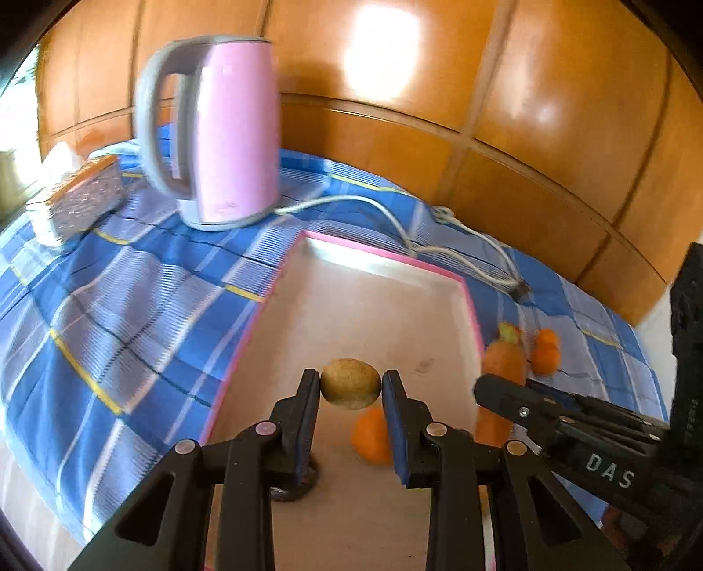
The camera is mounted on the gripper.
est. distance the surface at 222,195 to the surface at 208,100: 11.6 centimeters.
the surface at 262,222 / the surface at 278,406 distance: 27.9 centimeters.
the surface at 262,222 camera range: 31.9 centimeters.
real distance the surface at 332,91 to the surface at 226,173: 25.0 centimeters.
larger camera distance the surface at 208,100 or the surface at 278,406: The surface at 208,100.
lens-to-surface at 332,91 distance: 34.1 centimeters.
